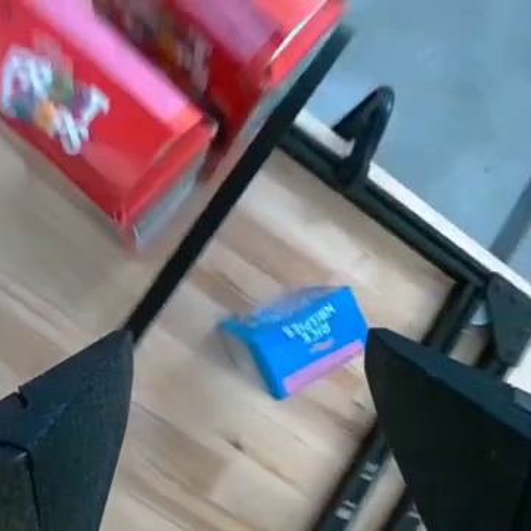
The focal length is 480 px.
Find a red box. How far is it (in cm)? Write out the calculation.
Location: (34, 56)
Edges: (34, 145), (129, 44)
Apparent size = sqrt((129 - 34)**2 + (145 - 44)**2) = 139 px
Real size ~ 3.9 cm
Distance from the camera = focal length * real size / apparent size = 480 * 3.9 / 139 = 13.5 cm
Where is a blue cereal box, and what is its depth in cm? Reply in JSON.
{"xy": [297, 338], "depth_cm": 28.2}
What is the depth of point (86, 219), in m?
0.248
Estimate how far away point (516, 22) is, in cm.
145.6
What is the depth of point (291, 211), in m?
0.419
